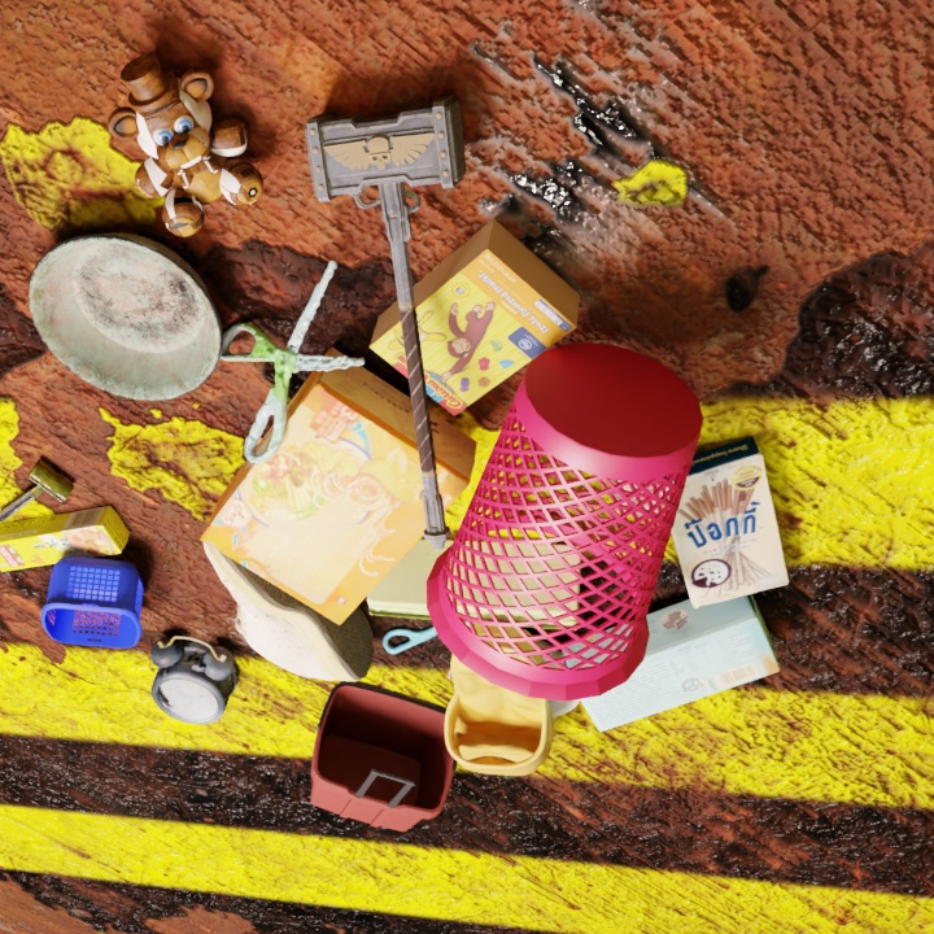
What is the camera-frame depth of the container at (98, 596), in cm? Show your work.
Edge pixels: (43, 606), (141, 606)
Actual size parallel to the image plane ≈ 9.7 cm
Size in pixels = 141 − 43 = 98 px
Focal length ≈ 1190 px
Depth = focal length × actual size ÷ size in pixels = 1190 × 9.7 ÷ 98 = 117.8 cm
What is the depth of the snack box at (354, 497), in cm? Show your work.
Edge pixels: (405, 394), (265, 581)
Actual size parallel to the image plane ≈ 19.2 cm
Size in pixels = √((405 − 265)² + (581 − 394)²) = 234 px
Depth = focal length × actual size ÷ size in pixels = 1190 × 19.2 ÷ 234 = 97.6 cm
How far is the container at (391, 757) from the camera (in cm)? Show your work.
Edge pixels: (316, 739), (451, 781)
Actual size parallel to the image plane ≈ 14.5 cm
Size in pixels = √((451 − 316)² + (781 − 739)²) = 141 px
Depth = focal length × actual size ÷ size in pixels = 1190 × 14.5 ÷ 141 = 122.4 cm
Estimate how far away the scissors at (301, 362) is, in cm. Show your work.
Edge pixels: (332, 261), (251, 463)
Actual size parallel to the image plane ≈ 16.5 cm
Size in pixels = √((332 − 251)² + (463 − 261)²) = 218 px
Depth = focal length × actual size ÷ size in pixels = 1190 × 16.5 ÷ 218 = 90.1 cm
